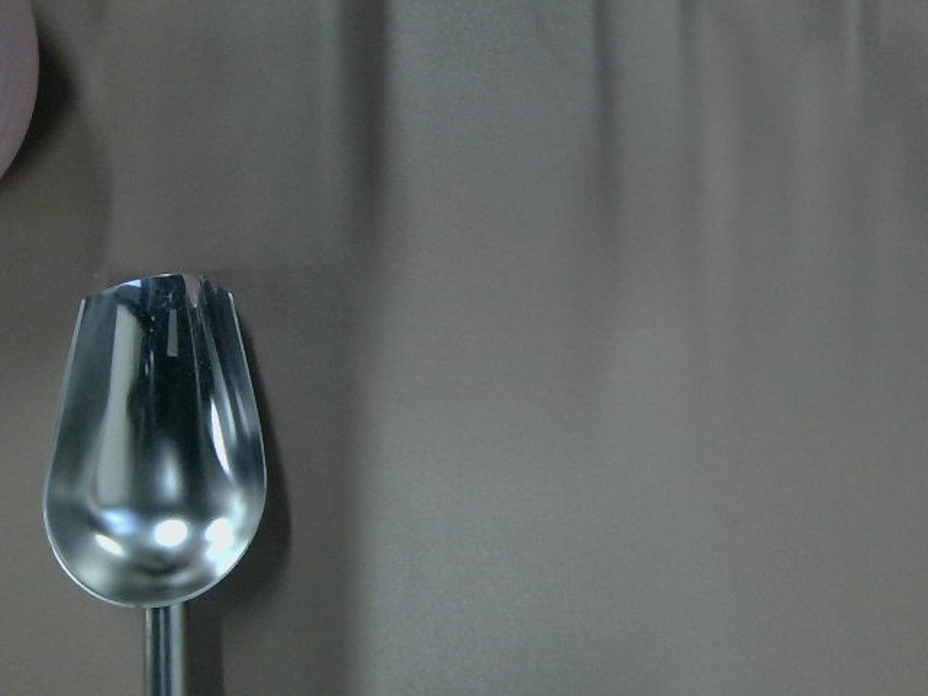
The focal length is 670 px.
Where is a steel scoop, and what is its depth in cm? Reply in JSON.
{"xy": [152, 437], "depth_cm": 30.0}
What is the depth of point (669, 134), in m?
0.322
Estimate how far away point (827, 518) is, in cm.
33.0
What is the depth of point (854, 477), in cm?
33.0
